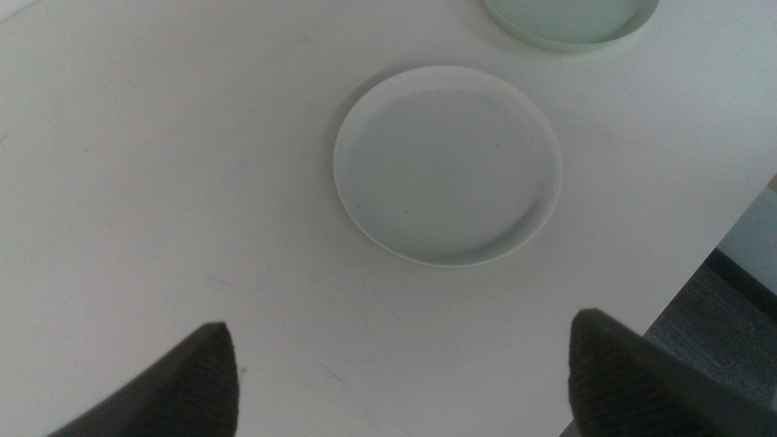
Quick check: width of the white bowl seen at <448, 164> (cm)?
Around 19.2 cm
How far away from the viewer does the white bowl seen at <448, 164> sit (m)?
Around 0.472 m
